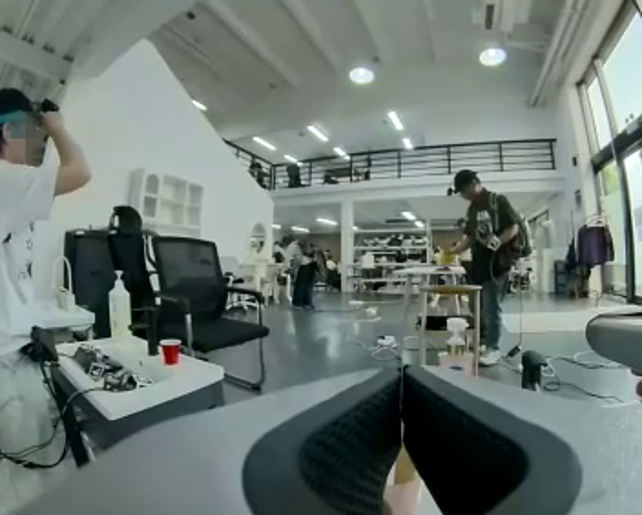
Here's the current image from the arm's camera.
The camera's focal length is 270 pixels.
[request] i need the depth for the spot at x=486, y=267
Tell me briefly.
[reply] Roughly 193 cm from the viewpoint.
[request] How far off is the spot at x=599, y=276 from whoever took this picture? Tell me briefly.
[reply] Depth: 338 cm.
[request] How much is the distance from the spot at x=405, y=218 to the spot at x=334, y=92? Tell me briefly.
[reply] Roughly 367 cm.
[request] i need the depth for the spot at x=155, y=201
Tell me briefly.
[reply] That's 337 cm.
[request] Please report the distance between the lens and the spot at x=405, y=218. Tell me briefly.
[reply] It's roughly 646 cm from the lens.
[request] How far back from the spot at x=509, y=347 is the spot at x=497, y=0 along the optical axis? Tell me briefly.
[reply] About 43 cm further away.
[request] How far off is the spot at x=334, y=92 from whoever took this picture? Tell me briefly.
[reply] Roughly 627 cm.
